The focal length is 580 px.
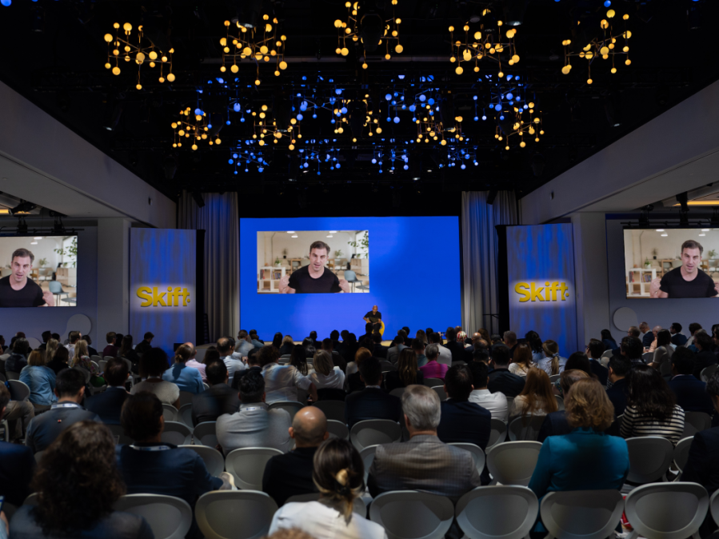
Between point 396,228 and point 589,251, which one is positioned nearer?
point 589,251

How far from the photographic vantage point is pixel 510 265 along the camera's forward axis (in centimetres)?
1444

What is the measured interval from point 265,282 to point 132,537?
46.7 feet

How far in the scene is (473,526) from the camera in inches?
112

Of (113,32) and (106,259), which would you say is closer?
(113,32)

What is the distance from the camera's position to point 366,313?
53.1ft

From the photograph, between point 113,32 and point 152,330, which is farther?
point 152,330

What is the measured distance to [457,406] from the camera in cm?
400

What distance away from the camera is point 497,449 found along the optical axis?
143 inches

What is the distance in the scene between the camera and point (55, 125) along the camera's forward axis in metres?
9.21

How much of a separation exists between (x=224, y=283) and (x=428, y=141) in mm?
7259

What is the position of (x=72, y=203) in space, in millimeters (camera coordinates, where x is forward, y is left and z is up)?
(11383, 5736, 1318)

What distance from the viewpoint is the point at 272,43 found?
7108 millimetres

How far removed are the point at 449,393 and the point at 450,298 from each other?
12610mm

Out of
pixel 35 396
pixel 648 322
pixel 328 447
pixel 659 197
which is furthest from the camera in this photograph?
pixel 648 322

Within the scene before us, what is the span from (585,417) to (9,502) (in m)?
2.99

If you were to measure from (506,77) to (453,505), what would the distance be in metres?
8.01

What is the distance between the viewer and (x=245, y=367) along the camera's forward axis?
757 cm

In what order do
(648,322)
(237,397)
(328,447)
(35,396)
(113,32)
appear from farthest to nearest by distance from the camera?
1. (648,322)
2. (113,32)
3. (35,396)
4. (237,397)
5. (328,447)

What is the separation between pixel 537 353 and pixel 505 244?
6.83m

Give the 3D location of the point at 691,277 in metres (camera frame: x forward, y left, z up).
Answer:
(13.72, -7.78, -0.20)

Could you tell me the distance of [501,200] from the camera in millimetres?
17142

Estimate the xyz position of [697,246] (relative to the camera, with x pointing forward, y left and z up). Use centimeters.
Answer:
(1385, -800, 54)
